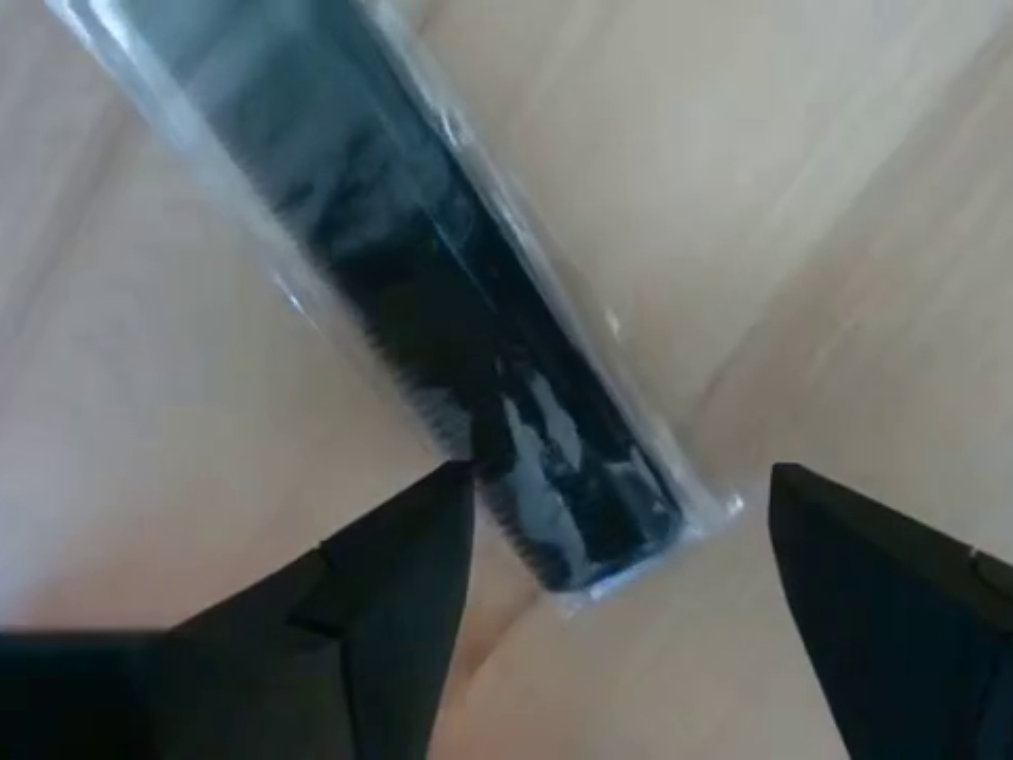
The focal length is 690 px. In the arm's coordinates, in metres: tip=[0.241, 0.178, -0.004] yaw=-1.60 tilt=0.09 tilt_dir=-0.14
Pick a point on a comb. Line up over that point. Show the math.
Comb: at (294, 83)
Where the gripper would land: (625, 468)
Offset right in the image ≈ -0.050 m
Offset up in the image ≈ 0.062 m
Image right, in the arm's axes = (cos(yaw), sin(yaw)) = (cos(-1.60), sin(-1.60)) = (-0.029, -1.000)
Image up, in the arm's axes = (-sin(yaw), cos(yaw)) = (1.000, -0.029)
Move = offset right × image right + offset up × image up = -0.050 × (-0.029, -1.000) + 0.062 × (1.000, -0.029) = (0.063, 0.048) m
Target = tip + move = (0.241, 0.178) + (0.063, 0.048) = (0.304, 0.226) m
Distance to move = √(0.063² + 0.048²) = 0.079 m
Lined up to begin with (within 0.02 m)? 0.079 ≥ 0.02, so no
